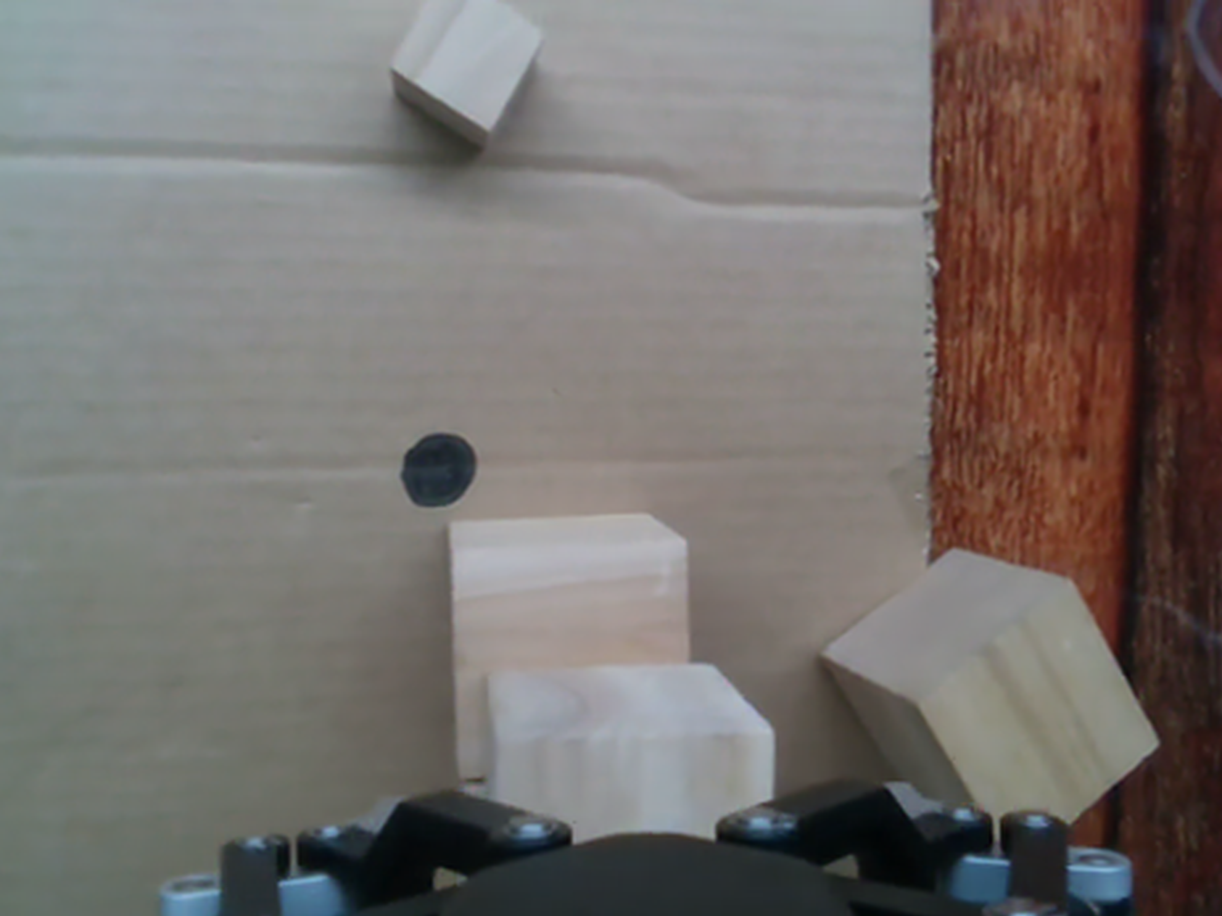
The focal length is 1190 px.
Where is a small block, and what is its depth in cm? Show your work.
Location: (566, 582)
Opposite edges: (456, 651), (688, 641)
Apparent size = √((688 − 456)² + (651 − 641)²) = 232 px
True size ≈ 5.9 cm
Distance from the camera = focal length × true size ÷ apparent size = 1190 × 5.9 ÷ 232 = 30.3 cm
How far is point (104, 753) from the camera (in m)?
0.345
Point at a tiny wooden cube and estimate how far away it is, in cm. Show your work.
Location: (977, 671)
Opposite edges: (913, 587), (1087, 806)
Apparent size = √((1087 − 913)² + (806 − 587)²) = 280 px
True size ≈ 8.0 cm
Distance from the camera = focal length × true size ÷ apparent size = 1190 × 8.0 ÷ 280 = 34.0 cm
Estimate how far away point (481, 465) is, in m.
0.356
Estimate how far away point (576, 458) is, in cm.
36.1
